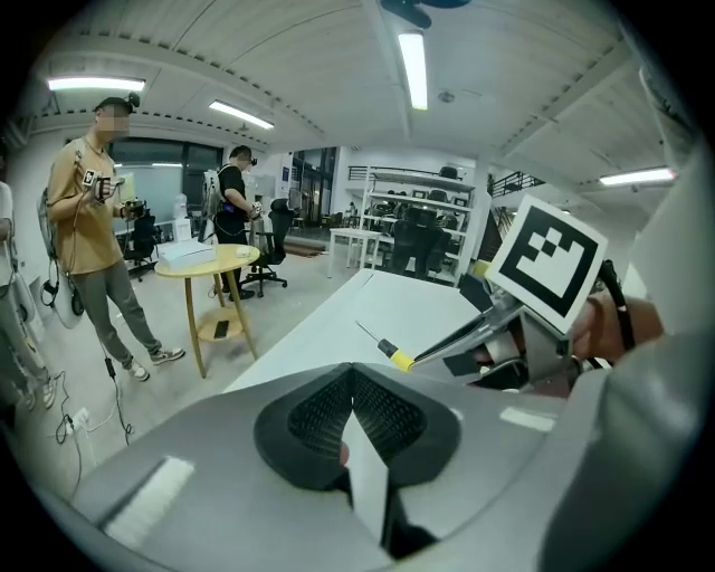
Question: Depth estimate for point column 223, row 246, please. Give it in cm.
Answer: Point column 223, row 246 appears at a camera distance of 96.1 centimetres.

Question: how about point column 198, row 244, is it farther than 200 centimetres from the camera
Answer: No

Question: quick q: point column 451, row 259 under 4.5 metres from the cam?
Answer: Yes

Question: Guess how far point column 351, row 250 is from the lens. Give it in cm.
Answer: Point column 351, row 250 is at a depth of 326.3 centimetres.

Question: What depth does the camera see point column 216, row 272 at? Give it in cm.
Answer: The range from the camera to point column 216, row 272 is 61.2 centimetres.

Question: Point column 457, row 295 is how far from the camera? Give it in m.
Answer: The depth of point column 457, row 295 is 0.472 metres.

